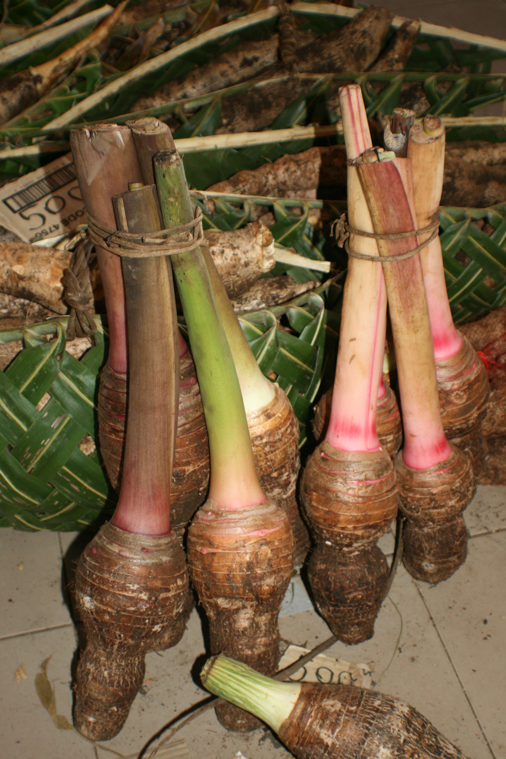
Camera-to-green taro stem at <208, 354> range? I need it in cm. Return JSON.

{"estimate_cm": 67.3}

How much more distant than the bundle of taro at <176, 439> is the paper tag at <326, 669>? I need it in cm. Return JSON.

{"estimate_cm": 12.2}

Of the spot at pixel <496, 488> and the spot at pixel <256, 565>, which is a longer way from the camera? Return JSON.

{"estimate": "spot at pixel <496, 488>"}

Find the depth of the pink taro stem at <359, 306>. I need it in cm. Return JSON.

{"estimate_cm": 70.5}

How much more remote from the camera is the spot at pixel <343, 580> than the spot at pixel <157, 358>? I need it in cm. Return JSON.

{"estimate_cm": 12.3}

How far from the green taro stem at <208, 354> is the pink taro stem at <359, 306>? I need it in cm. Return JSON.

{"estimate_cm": 14.2}

